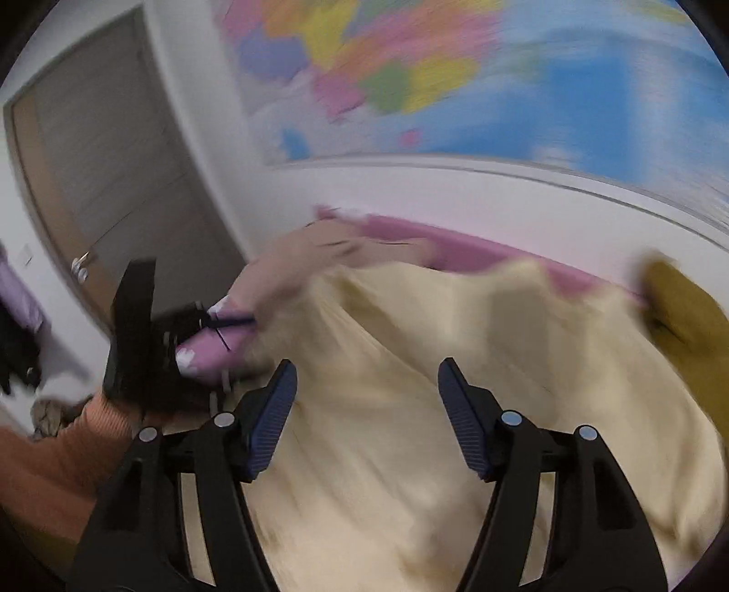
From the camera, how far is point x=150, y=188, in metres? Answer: 1.034 meters
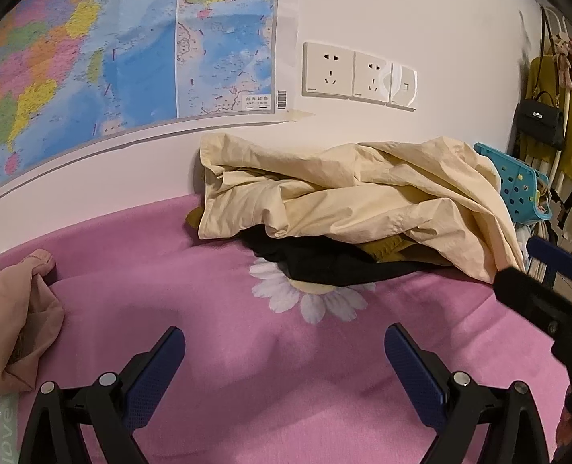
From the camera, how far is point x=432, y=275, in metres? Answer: 0.276 meters
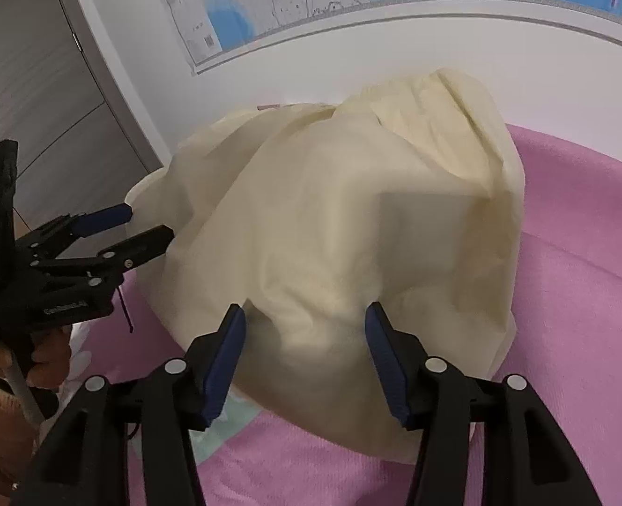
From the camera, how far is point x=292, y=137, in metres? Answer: 0.168 meters
